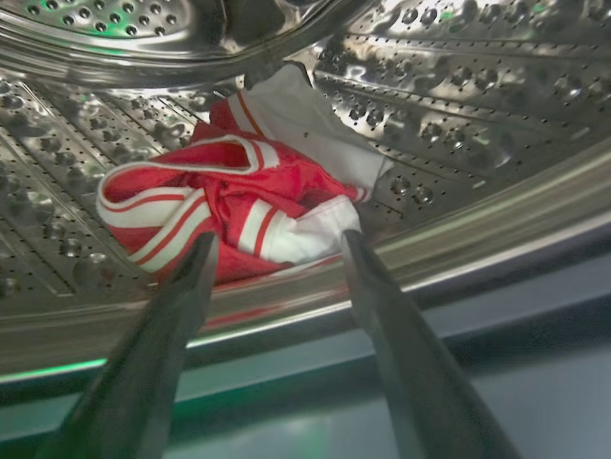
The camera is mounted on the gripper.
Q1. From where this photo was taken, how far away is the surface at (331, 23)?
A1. Approximately 0.300 m.

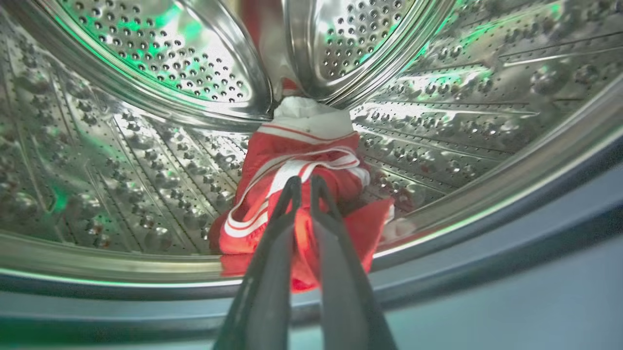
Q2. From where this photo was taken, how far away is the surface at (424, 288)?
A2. Approximately 0.145 m.

